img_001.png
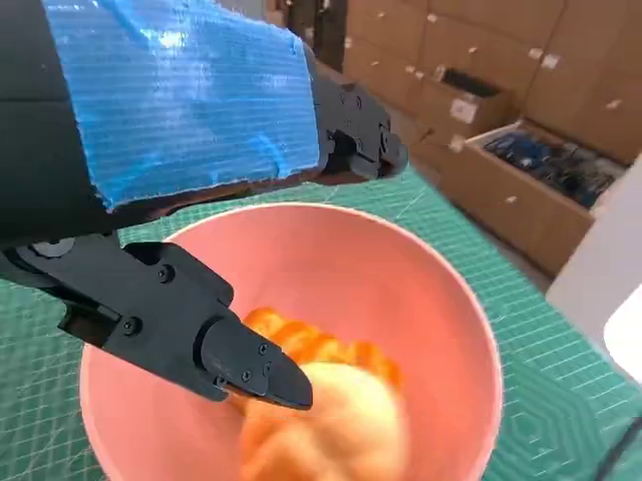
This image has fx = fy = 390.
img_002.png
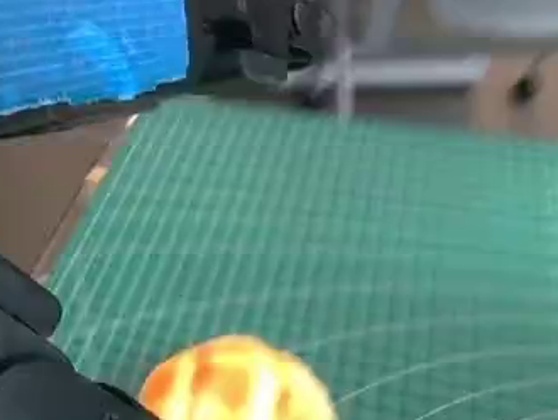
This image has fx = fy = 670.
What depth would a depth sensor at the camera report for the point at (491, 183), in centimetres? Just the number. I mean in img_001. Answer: 134.7
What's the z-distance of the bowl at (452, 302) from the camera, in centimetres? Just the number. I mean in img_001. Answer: 21.2
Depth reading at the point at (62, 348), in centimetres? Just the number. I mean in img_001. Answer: 27.8
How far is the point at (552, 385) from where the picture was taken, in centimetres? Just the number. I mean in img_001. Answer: 28.0
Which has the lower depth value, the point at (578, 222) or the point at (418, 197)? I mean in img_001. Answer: point at (418, 197)
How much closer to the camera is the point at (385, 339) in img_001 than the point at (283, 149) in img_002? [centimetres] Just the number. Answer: 15.0
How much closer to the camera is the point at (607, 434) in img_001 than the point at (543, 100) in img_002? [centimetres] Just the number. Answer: 112.9
